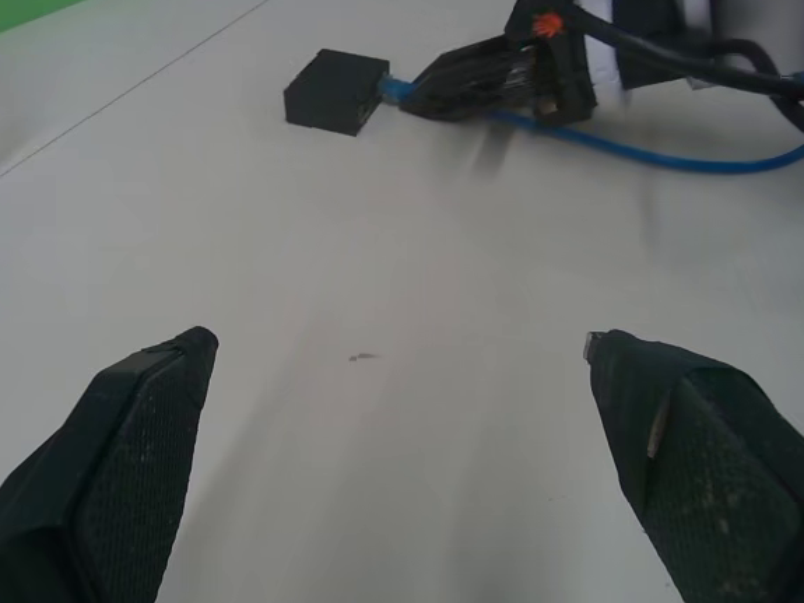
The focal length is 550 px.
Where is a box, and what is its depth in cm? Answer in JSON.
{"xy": [336, 91], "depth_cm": 30.7}
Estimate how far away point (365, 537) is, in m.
0.160
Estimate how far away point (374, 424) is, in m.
0.184
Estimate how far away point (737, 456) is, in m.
0.062
